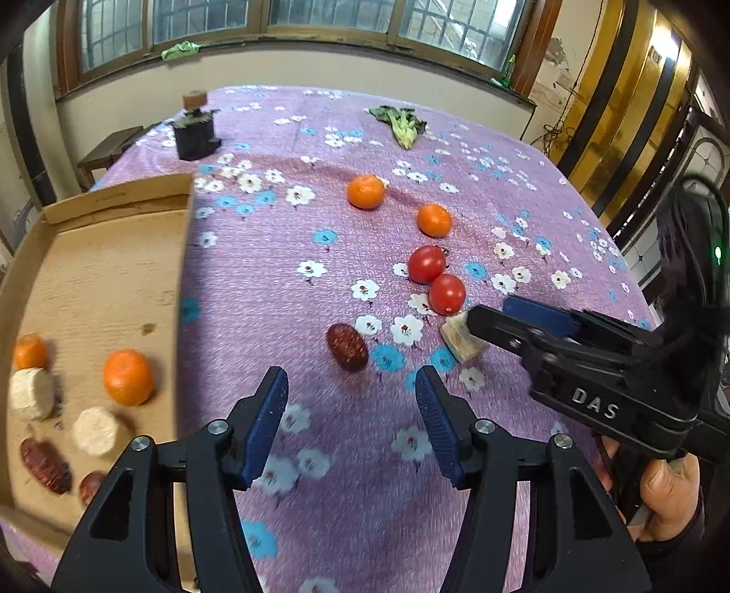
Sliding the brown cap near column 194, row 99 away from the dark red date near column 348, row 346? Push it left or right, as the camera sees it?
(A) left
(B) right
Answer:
A
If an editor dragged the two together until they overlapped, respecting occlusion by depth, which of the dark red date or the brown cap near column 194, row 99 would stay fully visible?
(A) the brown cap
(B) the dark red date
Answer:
B
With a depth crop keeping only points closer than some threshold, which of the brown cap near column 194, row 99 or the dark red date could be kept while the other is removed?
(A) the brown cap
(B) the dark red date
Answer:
B
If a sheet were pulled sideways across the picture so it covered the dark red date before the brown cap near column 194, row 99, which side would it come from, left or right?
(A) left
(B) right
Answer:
B
